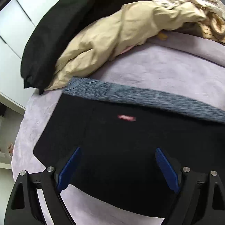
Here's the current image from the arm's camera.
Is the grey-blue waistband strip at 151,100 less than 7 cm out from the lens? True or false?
false
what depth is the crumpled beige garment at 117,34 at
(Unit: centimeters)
~16.4 cm
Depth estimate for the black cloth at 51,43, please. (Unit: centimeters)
~15.4 cm
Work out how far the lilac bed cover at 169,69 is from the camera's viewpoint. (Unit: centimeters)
~16.1 cm
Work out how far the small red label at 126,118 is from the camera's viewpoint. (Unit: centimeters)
~14.6 cm
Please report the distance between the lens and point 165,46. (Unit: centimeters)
~18.7 cm
